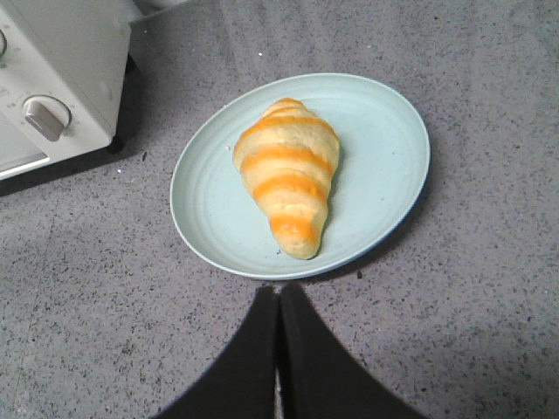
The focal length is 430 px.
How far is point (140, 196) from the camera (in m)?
0.386
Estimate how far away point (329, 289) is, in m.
0.281
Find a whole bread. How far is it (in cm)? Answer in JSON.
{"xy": [286, 175], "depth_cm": 29.7}
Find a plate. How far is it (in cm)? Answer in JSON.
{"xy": [383, 132], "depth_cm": 34.3}
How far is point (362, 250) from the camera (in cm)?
26.0
